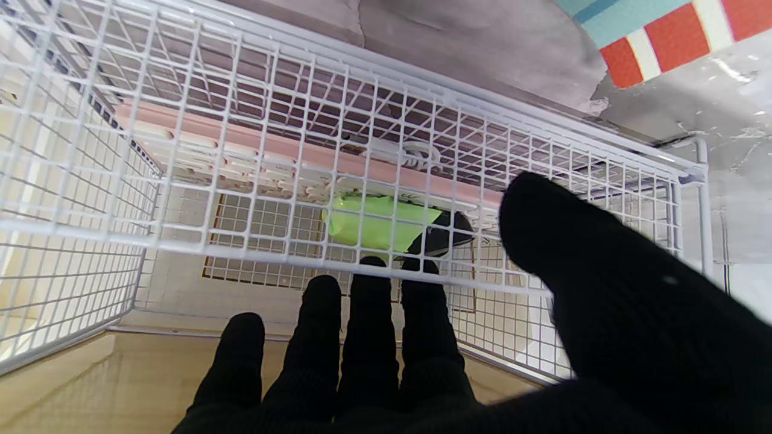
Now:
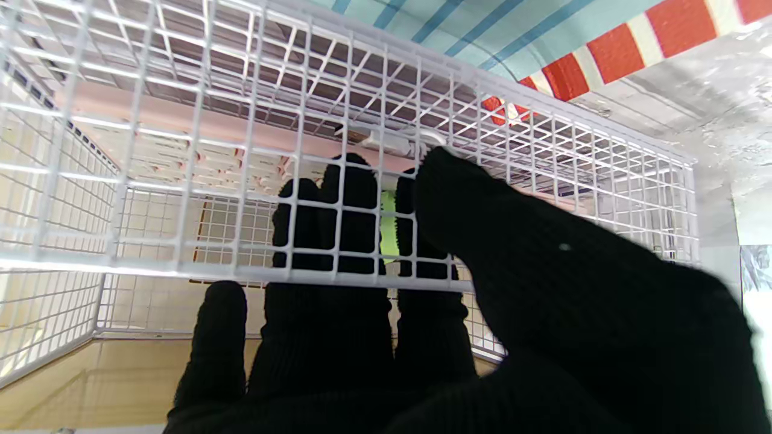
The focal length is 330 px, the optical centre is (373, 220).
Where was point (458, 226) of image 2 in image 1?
on the gripper
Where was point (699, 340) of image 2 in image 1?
on the gripper
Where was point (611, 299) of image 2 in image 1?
on the gripper
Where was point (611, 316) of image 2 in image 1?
on the gripper
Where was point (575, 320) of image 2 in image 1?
on the gripper
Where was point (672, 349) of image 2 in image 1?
on the gripper
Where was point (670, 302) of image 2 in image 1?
on the gripper
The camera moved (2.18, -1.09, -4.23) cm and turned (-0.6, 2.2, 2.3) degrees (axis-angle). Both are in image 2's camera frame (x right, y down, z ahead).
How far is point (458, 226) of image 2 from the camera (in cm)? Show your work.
In image 1: it moves with the camera, so can't triangulate
Depth ≈ 7.0 cm
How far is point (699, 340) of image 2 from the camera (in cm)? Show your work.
In image 1: it moves with the camera, so can't triangulate
Depth ≈ 4.3 cm
